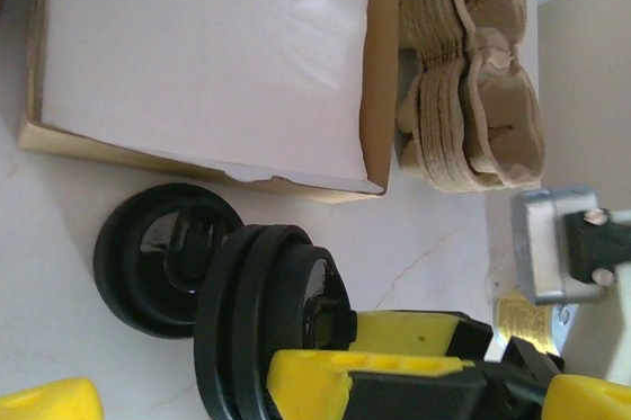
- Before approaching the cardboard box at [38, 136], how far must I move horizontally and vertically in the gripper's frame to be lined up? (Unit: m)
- 0.126 meters left, then 0.026 meters up.
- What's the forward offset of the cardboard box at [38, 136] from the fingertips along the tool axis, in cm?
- Approximately 12.6 centimeters.
